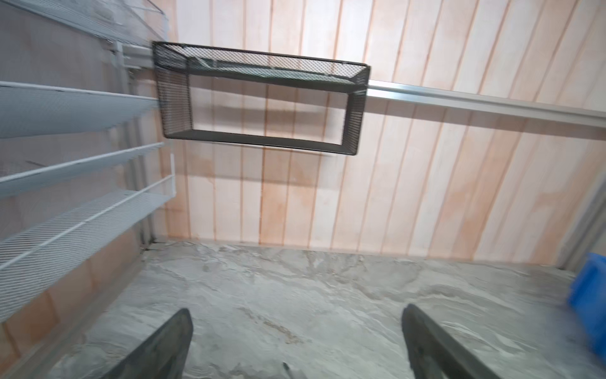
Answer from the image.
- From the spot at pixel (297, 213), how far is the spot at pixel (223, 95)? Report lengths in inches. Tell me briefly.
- About 12.3 in apart.
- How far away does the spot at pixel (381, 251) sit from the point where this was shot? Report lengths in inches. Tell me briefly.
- Maybe 23.6 in.
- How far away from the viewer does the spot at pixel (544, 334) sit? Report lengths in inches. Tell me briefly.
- I'd estimate 15.2 in.
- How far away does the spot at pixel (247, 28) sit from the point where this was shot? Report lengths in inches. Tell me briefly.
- I'd estimate 16.6 in.
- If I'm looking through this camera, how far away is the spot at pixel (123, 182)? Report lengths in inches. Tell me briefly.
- 18.3 in from the camera.
